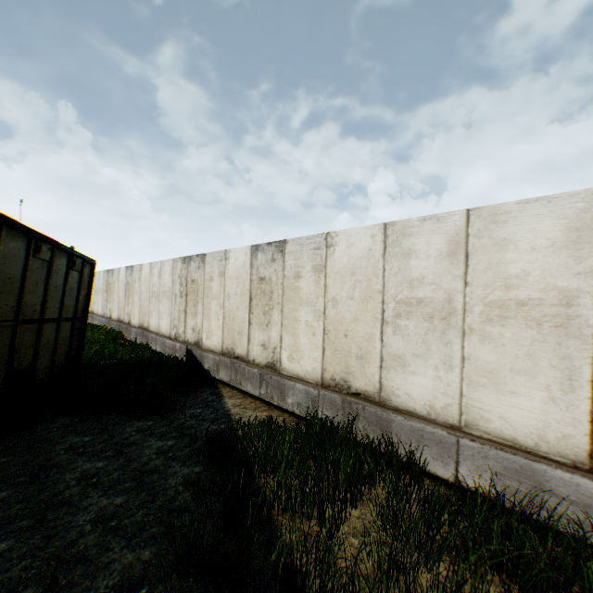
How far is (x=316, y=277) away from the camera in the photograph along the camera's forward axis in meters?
5.83

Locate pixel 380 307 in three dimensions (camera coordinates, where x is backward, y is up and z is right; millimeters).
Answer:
(-4812, -173, 1361)

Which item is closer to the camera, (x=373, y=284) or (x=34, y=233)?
(x=373, y=284)

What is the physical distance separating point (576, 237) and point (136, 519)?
570cm

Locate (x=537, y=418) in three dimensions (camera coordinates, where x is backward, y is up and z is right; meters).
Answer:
(-3.36, -1.38, 2.73)

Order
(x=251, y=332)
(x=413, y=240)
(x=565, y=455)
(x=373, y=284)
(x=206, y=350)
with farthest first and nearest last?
(x=206, y=350) > (x=251, y=332) > (x=373, y=284) > (x=413, y=240) > (x=565, y=455)

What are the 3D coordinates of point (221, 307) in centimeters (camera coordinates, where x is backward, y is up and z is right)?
(-836, -30, -210)

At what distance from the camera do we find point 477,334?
3809mm

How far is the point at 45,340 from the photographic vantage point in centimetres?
633

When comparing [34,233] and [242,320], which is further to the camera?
[242,320]

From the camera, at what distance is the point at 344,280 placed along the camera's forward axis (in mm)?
5348

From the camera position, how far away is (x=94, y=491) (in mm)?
3730

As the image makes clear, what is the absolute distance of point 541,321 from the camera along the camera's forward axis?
3.36 metres

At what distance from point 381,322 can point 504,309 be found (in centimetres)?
168

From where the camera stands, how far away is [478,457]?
12.2 ft

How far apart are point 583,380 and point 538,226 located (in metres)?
1.72

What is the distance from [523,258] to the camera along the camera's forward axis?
349cm

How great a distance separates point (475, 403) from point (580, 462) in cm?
104

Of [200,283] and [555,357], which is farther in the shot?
[200,283]

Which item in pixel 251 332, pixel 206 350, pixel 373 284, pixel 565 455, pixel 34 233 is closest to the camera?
pixel 565 455

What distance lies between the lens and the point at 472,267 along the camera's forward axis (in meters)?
3.88

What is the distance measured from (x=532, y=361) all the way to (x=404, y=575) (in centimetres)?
259

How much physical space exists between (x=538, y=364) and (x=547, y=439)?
0.82 m
